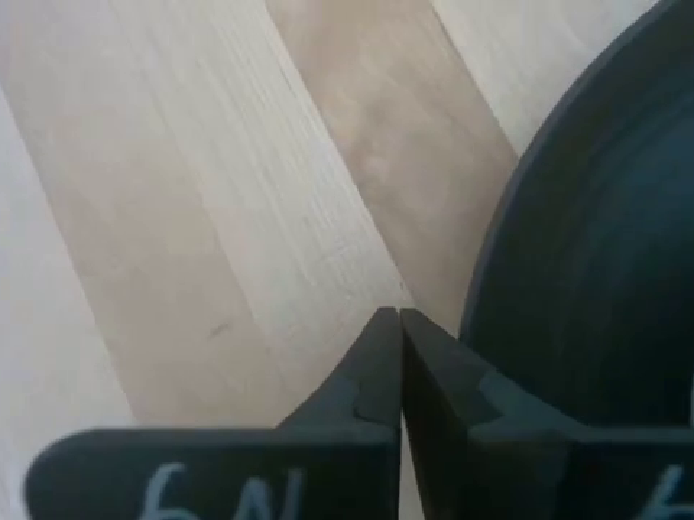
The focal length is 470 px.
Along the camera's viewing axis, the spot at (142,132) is 0.16 m out.
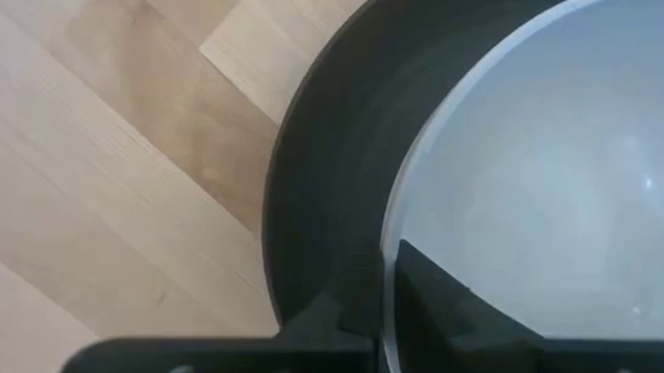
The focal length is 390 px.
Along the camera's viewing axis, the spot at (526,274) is 0.14 m out.
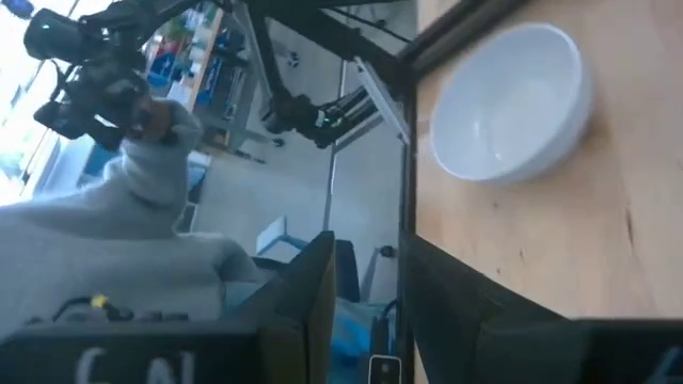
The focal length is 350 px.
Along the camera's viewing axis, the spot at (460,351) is 0.07 m out.
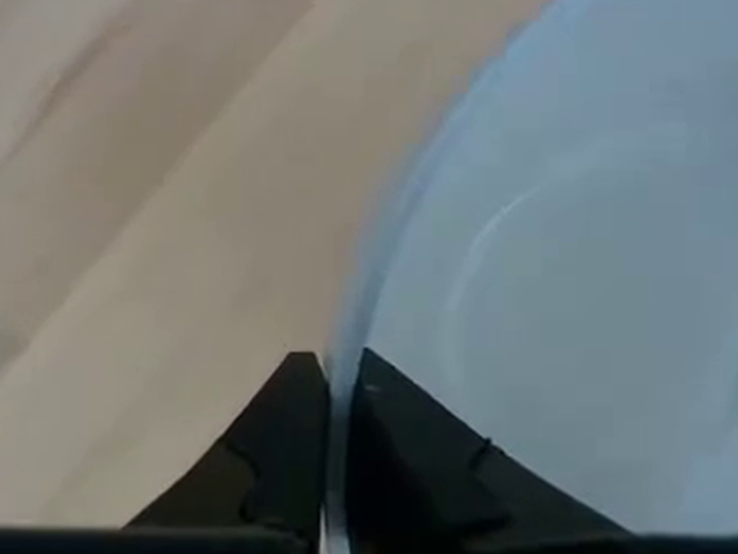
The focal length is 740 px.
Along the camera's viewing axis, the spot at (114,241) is 0.26 m out.
